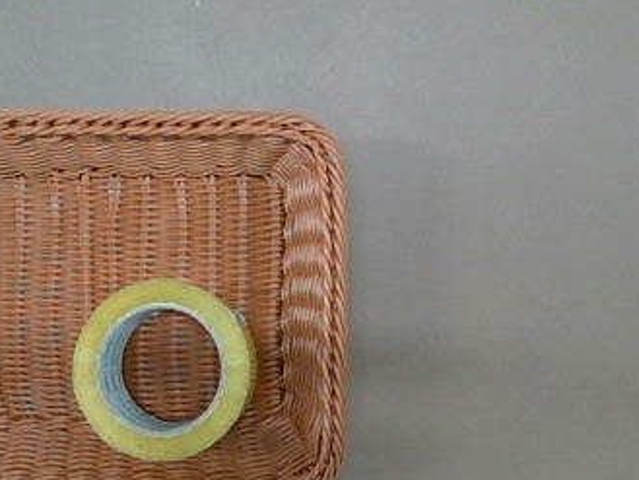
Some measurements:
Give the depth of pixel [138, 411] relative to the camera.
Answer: Roughly 49.0 cm.
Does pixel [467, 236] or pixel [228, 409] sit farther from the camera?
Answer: Pixel [467, 236].
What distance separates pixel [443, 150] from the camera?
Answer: Roughly 52.5 cm.
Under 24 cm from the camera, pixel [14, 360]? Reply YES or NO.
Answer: NO.
